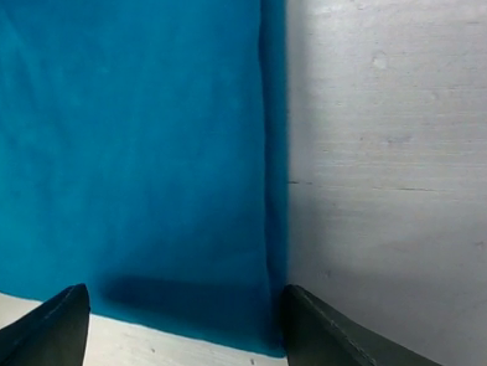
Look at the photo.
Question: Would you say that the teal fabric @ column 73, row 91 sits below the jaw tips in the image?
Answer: No.

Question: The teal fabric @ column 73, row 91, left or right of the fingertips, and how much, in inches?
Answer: Close to 1.4 in left.

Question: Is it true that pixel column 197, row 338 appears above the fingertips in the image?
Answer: No.

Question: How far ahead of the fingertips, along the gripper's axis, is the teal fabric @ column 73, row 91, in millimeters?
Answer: About 56 mm, forward only.

